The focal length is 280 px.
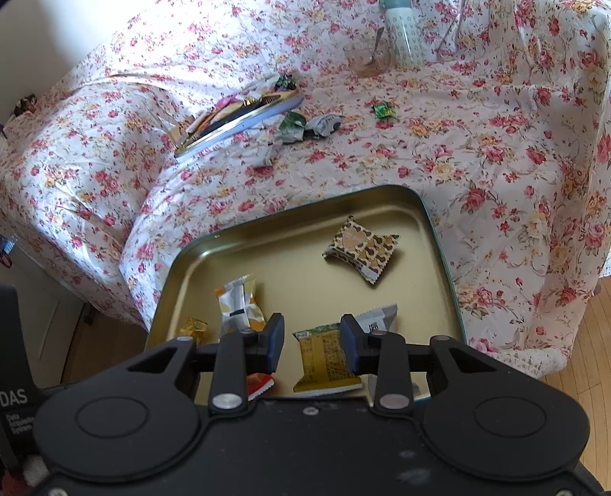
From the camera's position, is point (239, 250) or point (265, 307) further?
point (239, 250)

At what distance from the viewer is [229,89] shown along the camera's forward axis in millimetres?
654

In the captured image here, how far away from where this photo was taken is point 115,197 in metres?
0.48

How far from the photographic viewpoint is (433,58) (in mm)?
518

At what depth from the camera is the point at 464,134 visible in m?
0.32

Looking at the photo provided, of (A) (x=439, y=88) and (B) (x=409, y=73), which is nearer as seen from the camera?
(A) (x=439, y=88)

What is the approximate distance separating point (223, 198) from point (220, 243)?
8.2 centimetres

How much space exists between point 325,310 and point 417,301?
0.09m

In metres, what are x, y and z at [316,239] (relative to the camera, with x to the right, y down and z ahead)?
(0.004, -0.012, 0.319)

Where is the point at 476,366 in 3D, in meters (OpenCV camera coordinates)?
(0.047, 0.034, 0.068)

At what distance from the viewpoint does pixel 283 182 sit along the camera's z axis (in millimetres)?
375

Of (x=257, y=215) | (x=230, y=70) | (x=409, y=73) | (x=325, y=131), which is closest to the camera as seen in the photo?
(x=257, y=215)

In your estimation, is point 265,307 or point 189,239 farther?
point 189,239

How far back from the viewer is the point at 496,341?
20.0 cm

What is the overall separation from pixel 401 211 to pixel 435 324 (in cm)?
12.8

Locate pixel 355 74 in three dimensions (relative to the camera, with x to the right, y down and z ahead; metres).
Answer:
(0.097, -0.406, 0.563)

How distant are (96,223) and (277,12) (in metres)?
0.58

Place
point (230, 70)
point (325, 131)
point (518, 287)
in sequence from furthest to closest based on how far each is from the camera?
point (230, 70)
point (325, 131)
point (518, 287)

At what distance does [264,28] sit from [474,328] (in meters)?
0.68

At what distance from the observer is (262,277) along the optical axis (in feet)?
1.04

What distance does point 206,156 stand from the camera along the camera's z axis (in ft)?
1.73

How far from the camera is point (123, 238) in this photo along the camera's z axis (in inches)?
20.09

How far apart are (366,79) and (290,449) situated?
1.966 ft
